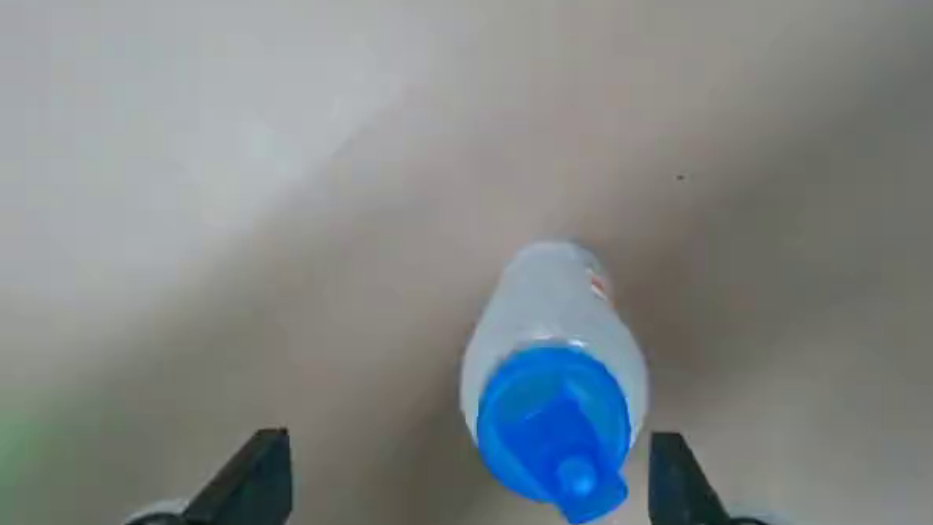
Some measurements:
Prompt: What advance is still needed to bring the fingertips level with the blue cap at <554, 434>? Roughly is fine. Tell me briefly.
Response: 6 centimeters more.

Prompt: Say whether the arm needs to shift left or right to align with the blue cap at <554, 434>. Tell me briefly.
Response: Right.

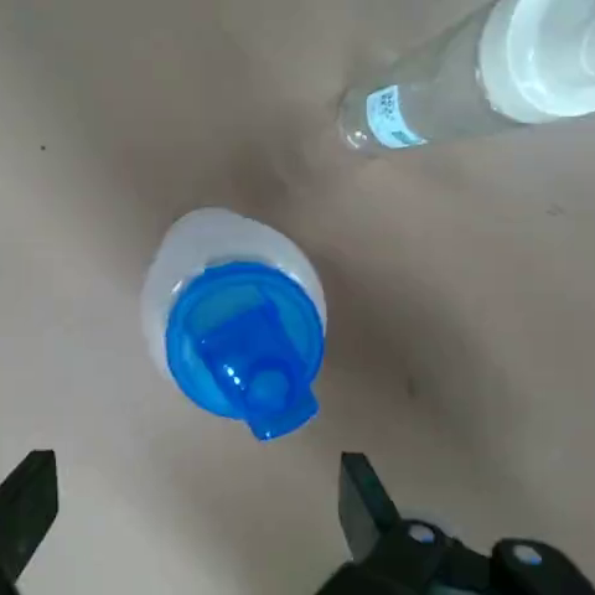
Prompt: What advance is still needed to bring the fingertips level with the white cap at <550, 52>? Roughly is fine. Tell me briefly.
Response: 5 centimeters more.

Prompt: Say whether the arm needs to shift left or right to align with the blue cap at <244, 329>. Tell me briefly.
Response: Right.

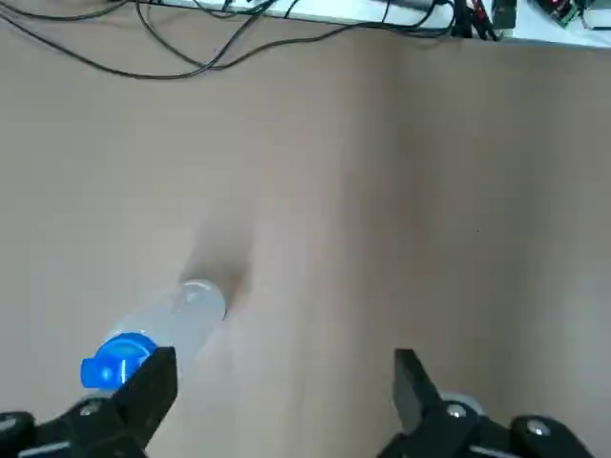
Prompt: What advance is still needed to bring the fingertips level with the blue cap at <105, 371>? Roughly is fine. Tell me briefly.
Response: 17 centimeters more.

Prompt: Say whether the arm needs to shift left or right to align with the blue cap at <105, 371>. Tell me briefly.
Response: Left.

